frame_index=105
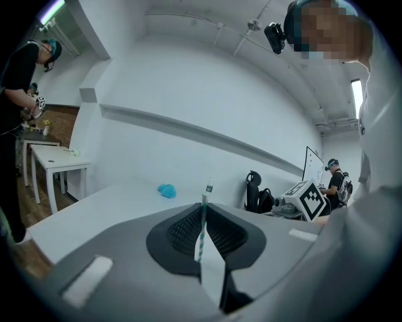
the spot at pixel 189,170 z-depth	119.4 cm.
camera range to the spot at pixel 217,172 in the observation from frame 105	127.7 cm.
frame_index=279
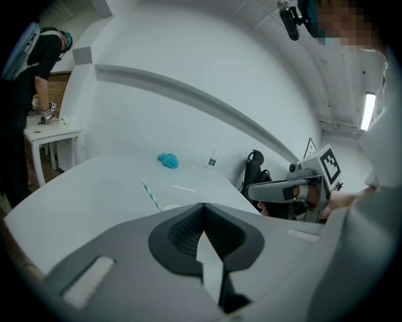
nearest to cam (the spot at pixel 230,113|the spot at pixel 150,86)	The spot at pixel 150,86.
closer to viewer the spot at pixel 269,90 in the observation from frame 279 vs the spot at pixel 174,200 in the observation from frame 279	The spot at pixel 174,200 in the observation from frame 279.
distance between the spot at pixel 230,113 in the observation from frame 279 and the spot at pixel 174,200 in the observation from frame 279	117.3 cm.
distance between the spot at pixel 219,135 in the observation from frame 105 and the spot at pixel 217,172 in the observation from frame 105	49.9 cm.
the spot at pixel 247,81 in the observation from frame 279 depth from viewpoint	90.1 cm.
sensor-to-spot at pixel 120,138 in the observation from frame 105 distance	98.7 cm.
